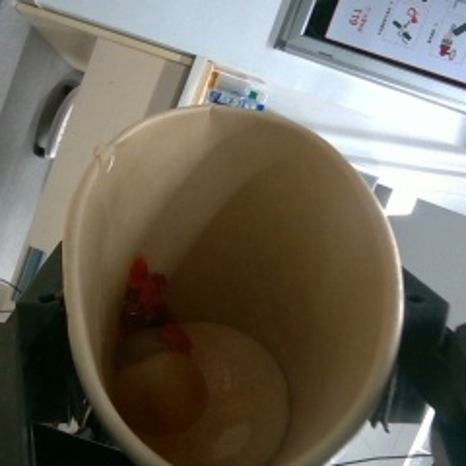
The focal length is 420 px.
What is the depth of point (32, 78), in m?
1.712
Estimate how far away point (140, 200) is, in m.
0.101
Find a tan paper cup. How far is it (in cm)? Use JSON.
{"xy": [218, 191], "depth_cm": 11.4}
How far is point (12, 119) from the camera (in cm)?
168.6
